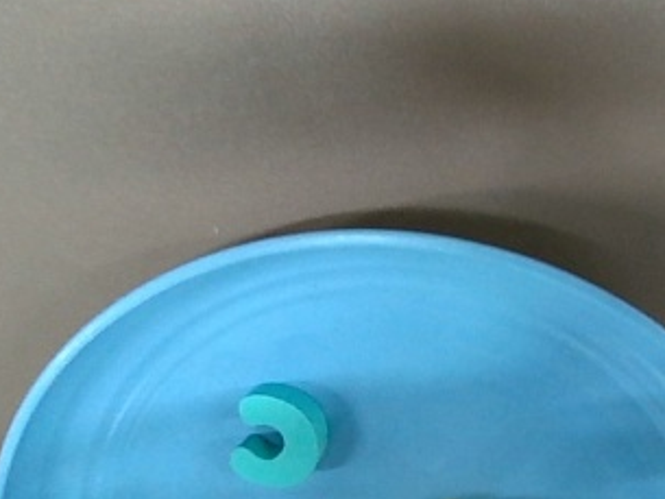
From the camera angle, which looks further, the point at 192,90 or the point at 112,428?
the point at 112,428

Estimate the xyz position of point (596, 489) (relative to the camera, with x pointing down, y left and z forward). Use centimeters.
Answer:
(5.7, -6.3, 19.4)

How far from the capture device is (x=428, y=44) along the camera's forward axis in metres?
0.18

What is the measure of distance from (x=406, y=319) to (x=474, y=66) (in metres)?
0.06

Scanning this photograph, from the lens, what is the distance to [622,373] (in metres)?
0.18

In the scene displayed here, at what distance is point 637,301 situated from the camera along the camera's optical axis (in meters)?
0.18

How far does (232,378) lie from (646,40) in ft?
0.39

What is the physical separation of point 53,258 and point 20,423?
0.128 feet

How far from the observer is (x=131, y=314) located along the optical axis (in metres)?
0.19

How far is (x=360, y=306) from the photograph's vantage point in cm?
18.7

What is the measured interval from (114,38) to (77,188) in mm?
36

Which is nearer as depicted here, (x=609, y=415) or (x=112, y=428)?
(x=609, y=415)

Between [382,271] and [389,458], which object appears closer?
[382,271]

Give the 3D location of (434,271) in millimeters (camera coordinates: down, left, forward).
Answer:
(5, -22, 175)

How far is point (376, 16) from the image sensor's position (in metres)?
0.18

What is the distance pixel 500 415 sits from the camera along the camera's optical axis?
193mm

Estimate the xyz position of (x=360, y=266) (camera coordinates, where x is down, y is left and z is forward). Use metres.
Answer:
(0.004, -0.006, 0.180)

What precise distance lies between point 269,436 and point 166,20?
0.318 ft

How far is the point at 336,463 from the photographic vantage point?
8.12 inches

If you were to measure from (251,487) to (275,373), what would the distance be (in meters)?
0.03

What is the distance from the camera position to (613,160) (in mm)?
175
